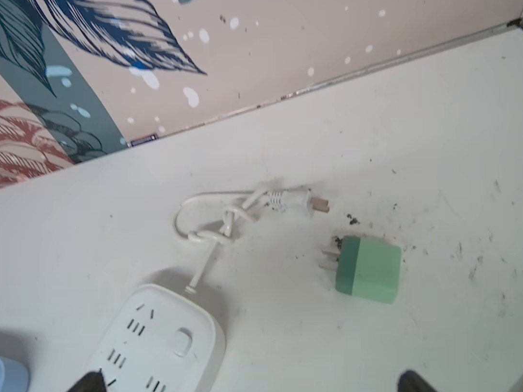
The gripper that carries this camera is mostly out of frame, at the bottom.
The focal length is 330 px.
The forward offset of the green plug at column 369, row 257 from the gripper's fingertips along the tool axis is 0.15 m.
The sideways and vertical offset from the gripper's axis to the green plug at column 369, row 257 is 0.10 m to the right and 0.07 m down.
